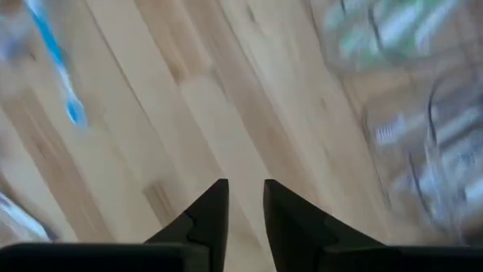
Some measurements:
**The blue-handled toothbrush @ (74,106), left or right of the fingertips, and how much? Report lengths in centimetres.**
16.6 cm left

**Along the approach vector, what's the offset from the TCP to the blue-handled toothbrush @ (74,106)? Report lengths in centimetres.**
18.1 cm

